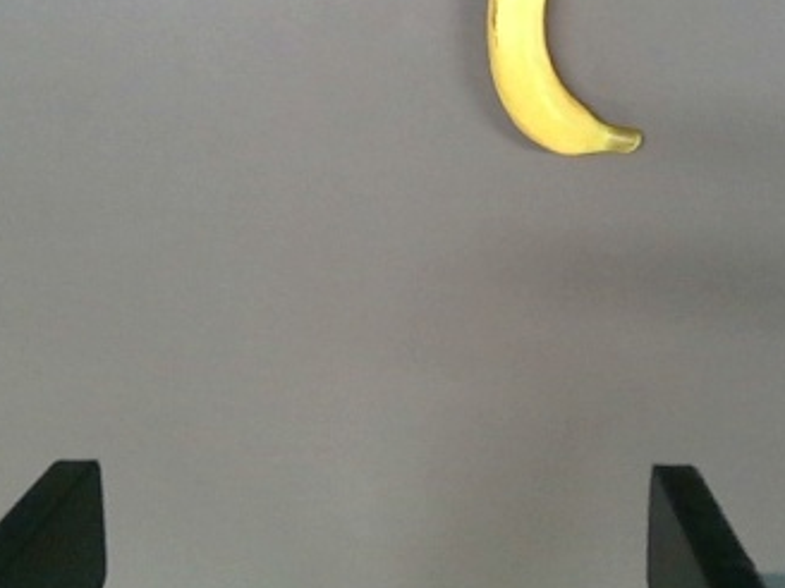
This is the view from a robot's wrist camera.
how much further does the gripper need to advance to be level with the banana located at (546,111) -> Around 17.1 inches forward.
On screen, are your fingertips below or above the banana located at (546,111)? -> In the 2D image, the fingertips are below the banana located at (546,111).
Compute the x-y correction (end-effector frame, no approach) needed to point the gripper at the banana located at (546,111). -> Move 3.2 inches to the right and 2.3 inches up.
